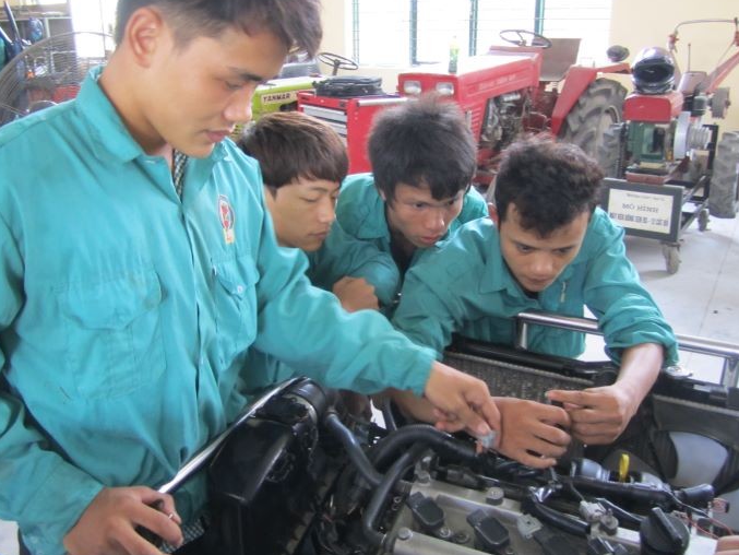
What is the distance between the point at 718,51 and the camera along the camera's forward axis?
19.9 feet

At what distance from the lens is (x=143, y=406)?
0.92 m

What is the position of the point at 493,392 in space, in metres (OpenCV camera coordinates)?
(0.27, 0.25, 1.52)

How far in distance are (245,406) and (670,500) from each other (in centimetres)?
70

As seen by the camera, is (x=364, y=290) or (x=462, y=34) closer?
(x=364, y=290)

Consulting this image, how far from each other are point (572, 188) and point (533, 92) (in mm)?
3890

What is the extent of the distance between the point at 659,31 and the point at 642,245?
276 centimetres

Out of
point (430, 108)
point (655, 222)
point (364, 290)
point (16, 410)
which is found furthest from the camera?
point (655, 222)

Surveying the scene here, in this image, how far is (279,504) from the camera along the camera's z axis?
104 cm

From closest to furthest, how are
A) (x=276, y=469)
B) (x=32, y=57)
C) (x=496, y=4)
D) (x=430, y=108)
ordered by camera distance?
(x=276, y=469) < (x=430, y=108) < (x=32, y=57) < (x=496, y=4)

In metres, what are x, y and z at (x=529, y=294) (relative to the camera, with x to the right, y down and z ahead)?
(0.38, 0.04, 1.62)

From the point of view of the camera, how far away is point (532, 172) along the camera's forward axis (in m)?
1.52

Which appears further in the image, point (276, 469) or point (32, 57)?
point (32, 57)

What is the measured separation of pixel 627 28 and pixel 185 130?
6.64 m

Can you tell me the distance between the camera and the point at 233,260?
1.08 m

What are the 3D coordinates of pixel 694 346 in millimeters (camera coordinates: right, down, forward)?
(659, 140, 1412)

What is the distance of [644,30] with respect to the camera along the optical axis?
254 inches

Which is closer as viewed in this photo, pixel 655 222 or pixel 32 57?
pixel 32 57

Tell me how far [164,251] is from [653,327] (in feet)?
3.39

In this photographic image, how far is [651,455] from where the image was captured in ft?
4.66

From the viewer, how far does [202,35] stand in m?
0.81

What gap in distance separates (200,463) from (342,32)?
8120 millimetres

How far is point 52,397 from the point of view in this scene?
864 mm
